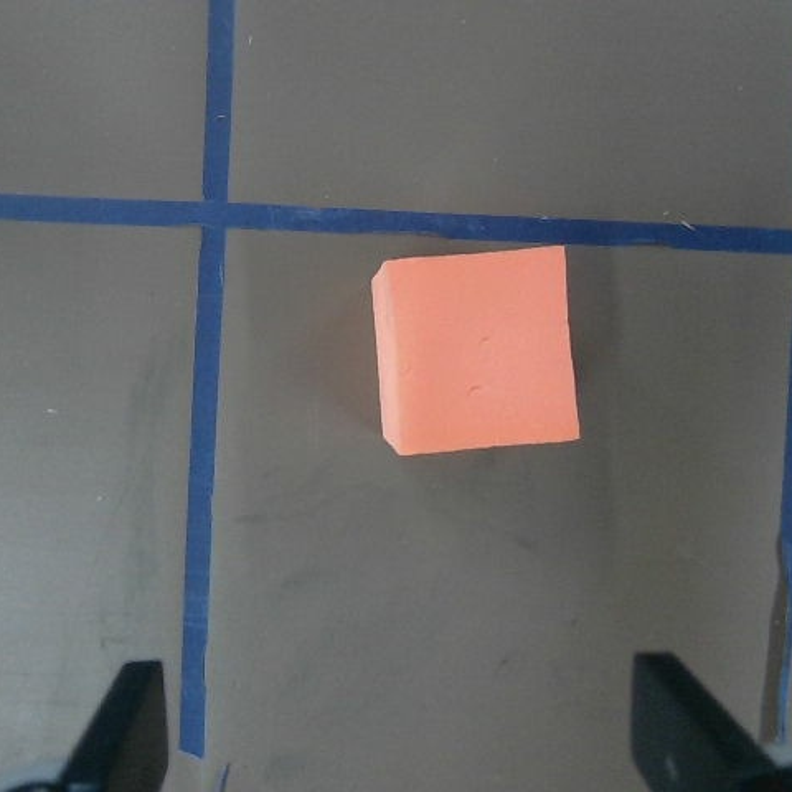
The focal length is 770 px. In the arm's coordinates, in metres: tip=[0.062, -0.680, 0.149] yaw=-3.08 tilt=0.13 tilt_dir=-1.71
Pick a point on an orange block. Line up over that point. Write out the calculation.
Orange block: pixel (474, 350)
Where the gripper would land: (361, 553)
Offset right in the image: about 0.034 m
Offset up in the image: about 0.074 m
Image right, in the arm's axes = (cos(yaw), sin(yaw)) = (cos(-3.08), sin(-3.08)) = (-0.998, -0.062)
Image up, in the arm's axes = (-sin(yaw), cos(yaw)) = (0.062, -0.998)
Move = offset right * image right + offset up * image up = 0.034 * (-0.998, -0.062) + 0.074 * (0.062, -0.998) = (-0.029, -0.076) m
Target = tip + move = (0.062, -0.680) + (-0.029, -0.076) = (0.033, -0.756) m
Length of the move = sqrt((-0.029)^2 + (-0.076)^2) = 0.081 m
Lined up already (within 0.02 m)? 0.081 >= 0.02, so no
